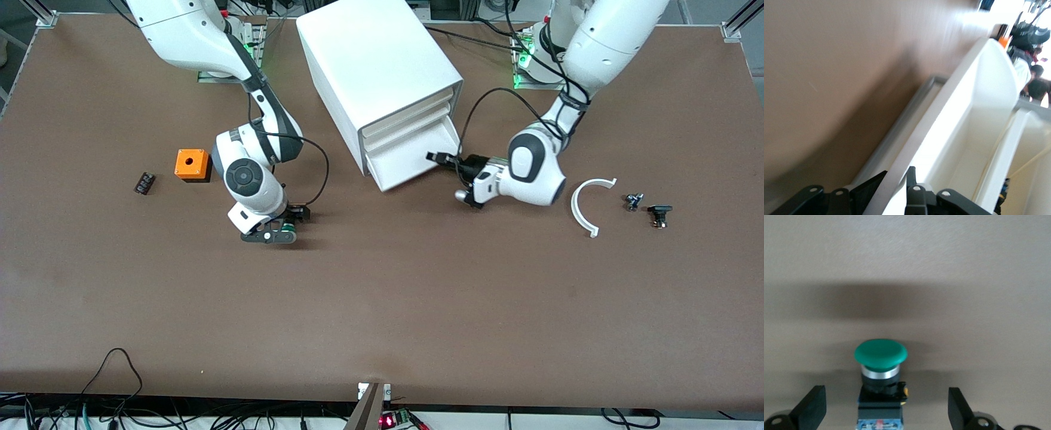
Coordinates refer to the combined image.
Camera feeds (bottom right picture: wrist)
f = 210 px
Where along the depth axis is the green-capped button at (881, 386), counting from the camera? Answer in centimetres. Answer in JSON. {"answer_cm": 15.2}
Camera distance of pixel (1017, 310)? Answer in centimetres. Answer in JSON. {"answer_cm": 17.5}
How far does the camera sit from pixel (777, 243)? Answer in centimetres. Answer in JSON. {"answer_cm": 14.9}
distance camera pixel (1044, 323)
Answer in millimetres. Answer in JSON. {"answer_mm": 180}
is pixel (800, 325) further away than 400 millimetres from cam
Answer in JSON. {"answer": false}
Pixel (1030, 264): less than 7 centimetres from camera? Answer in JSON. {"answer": false}
